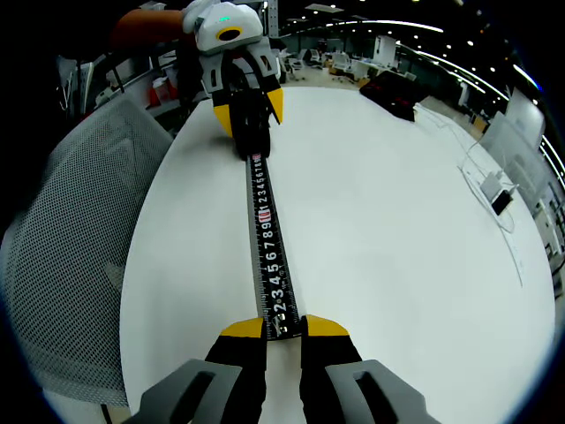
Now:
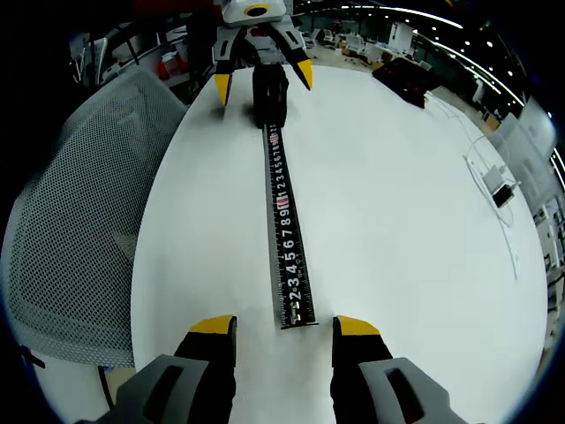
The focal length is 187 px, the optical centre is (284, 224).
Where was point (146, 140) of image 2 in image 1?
[134, 170]
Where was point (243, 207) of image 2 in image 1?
[225, 241]
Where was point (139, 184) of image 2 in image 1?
[127, 214]
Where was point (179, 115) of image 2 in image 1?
[165, 145]
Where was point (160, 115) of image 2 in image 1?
[147, 143]
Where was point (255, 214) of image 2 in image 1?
[238, 248]
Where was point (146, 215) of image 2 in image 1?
[132, 248]
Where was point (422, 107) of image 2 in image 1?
[412, 120]
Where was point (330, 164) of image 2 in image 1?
[317, 190]
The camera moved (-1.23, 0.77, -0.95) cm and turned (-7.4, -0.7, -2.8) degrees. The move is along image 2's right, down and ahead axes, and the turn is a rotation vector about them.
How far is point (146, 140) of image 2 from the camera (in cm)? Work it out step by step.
In image 1: (134, 170)
Lens distortion: too large to triangulate
Depth by eye ~ 21.4 cm
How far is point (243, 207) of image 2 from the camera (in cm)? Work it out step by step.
In image 1: (225, 241)
Lens distortion: small
Corrected for the turn = (225, 241) rotated by (7.4, 0.7, 2.8) degrees = (227, 214)
Disparity in x = 227 - 243 = -16 px
Pixels from centre = 227 - 284 = -57 px
Depth = (focal length * move right - pixels from centre * move ahead) / disparity = (187 * (-1.23) - (-57) * (-0.95)) / (-16) = (-230.01 - 54.15) / (-16) = -284.16 / (-16) = 17.8 cm
